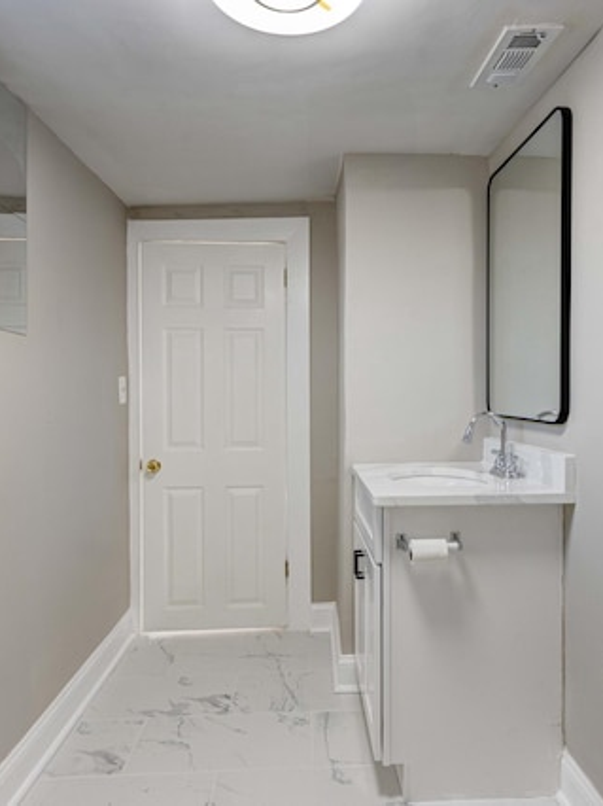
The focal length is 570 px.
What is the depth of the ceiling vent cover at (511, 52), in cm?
157.9
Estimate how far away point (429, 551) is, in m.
1.557
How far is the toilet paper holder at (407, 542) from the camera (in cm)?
161.6
